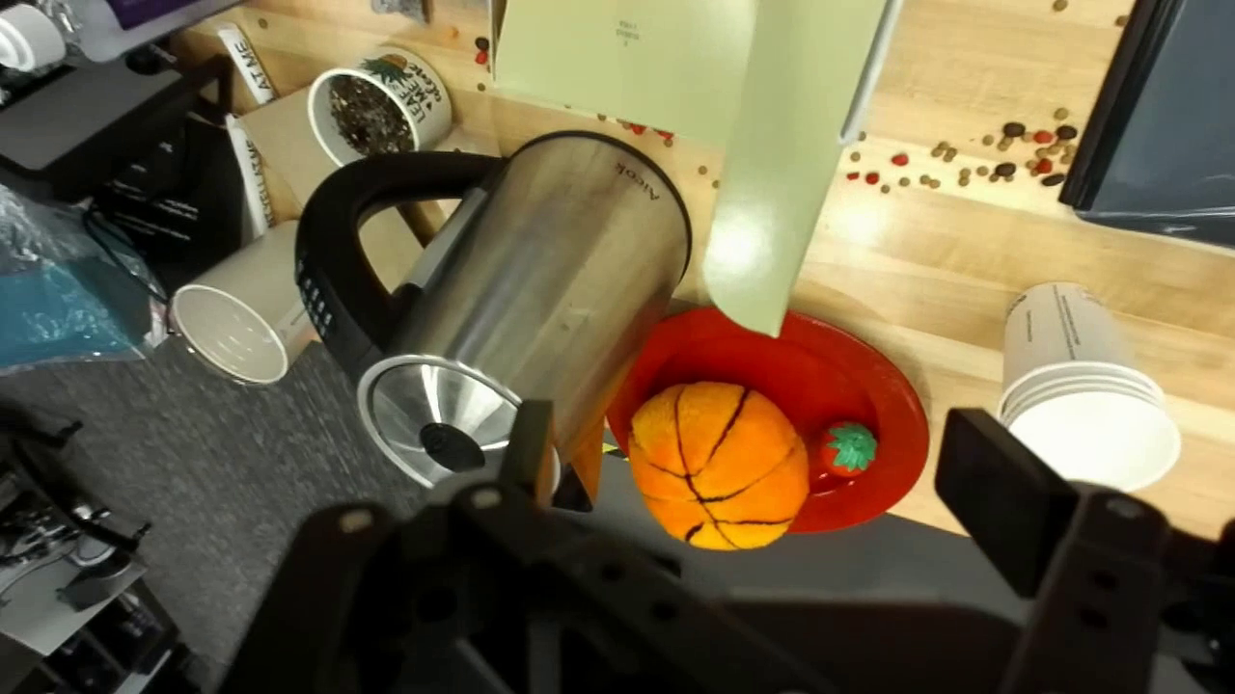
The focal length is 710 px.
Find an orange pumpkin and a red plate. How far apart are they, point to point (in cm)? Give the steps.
Orange pumpkin: pixel (720, 468), depth ≈ 52.0 cm
Red plate: pixel (868, 387), depth ≈ 52.6 cm
Difference across the image ≈ 12.6 cm
Depth difference = 52.6 − 52.0 = 0.6 cm
Straight-line distance = √(difference across the image² + depth difference²) = √(12.6² + 0.6²) = 12.6 cm
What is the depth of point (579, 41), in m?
0.278
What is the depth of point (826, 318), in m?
0.516
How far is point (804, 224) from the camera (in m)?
0.173
